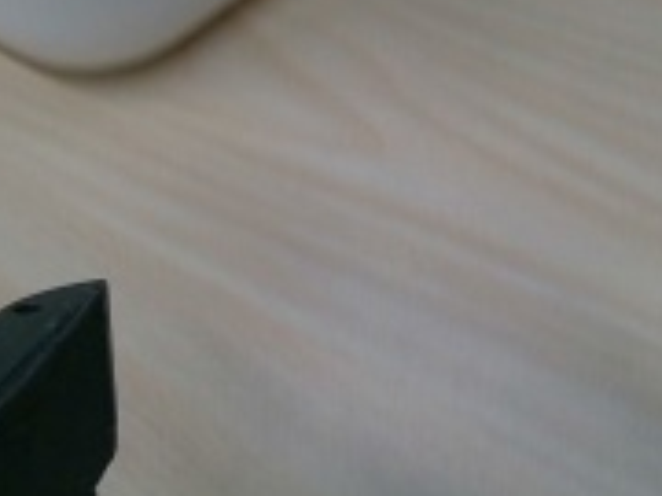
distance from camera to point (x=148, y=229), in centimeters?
I'd estimate 18.1 cm.
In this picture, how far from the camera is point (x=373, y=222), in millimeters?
The camera is 179 mm from point (x=373, y=222).
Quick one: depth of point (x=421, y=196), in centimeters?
Its depth is about 18.2 cm.
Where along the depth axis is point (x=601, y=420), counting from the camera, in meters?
Maybe 0.148 m.
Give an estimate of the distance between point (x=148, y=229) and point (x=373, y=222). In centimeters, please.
Close to 5.1 cm.
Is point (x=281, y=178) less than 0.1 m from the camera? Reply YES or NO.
NO
